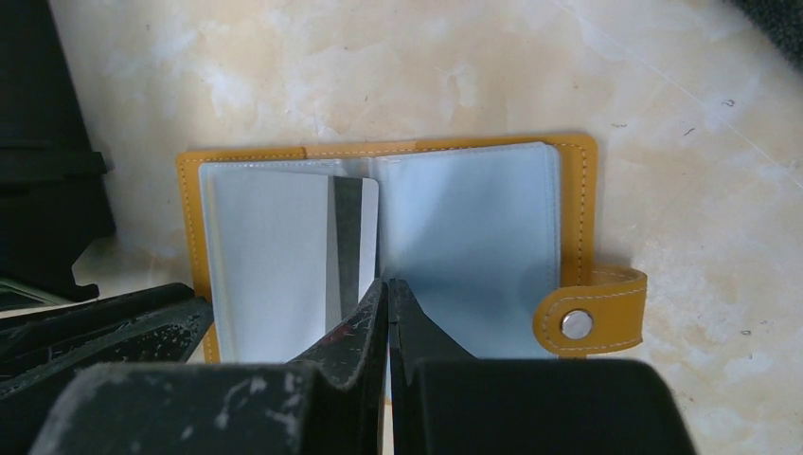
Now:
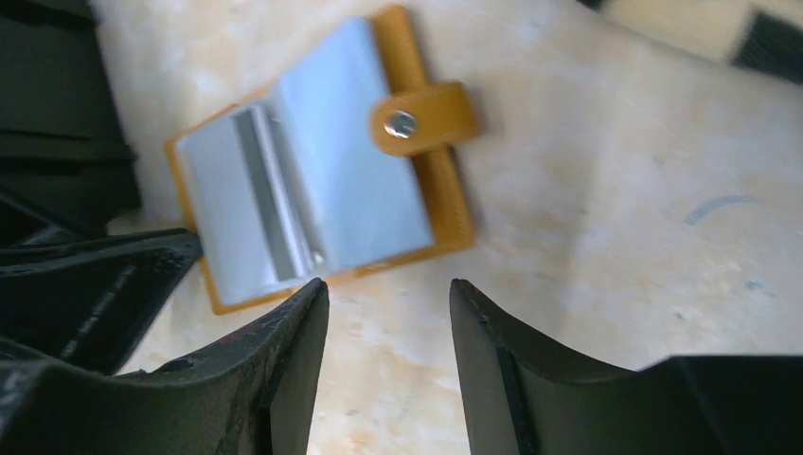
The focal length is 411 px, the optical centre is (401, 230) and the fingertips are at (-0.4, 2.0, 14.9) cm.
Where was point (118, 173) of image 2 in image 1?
[85, 192]
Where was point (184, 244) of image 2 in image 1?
[191, 315]
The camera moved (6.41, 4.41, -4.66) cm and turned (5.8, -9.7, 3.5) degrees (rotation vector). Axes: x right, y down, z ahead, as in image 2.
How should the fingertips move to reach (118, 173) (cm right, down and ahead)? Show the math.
Same point in image 1: (85, 192)
Lens distortion: small
Without the rotation = (85, 192) rotated by (-5.8, 9.7, -3.5) degrees = (184, 251)
Disparity in y = 251 - 173 = 78 px
Pixels from centre = 251 - 230 = 21 px
Depth = (focal length * move down - pixels from centre * move ahead) / disparity = (411 * 4.41 - 21 * (-4.66)) / 78 = (1812.51 - (-97.86)) / 78 = 1910.37 / 78 = 24.5 cm
Right of the camera: about -17.1 cm
Down from the camera: about -3.4 cm
Offset = (right, down, depth) - fingertips = (-17.1, -3.4, 24.5) - (-0.4, 2.0, 14.9) = (-16.7, -5.4, 9.6) cm
Would the fingertips close on that exact spot? no
